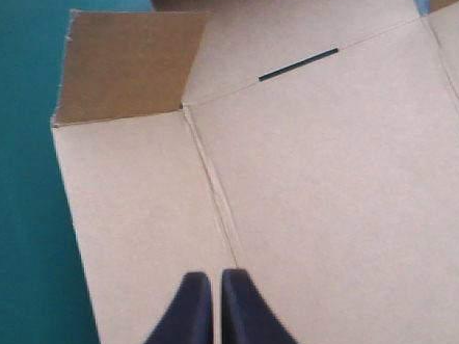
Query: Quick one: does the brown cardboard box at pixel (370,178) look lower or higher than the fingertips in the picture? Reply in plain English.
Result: In the picture, the brown cardboard box at pixel (370,178) appears higher than the fingertips.
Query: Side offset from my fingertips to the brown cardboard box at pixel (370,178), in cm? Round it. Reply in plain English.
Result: The lateral move that lines the hand up with the brown cardboard box at pixel (370,178) is 11 cm right.
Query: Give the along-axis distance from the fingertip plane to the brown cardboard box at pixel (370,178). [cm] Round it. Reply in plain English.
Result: The forward offset of the brown cardboard box at pixel (370,178) from the gripper's fingertips along the gripper's axis is 23 cm.
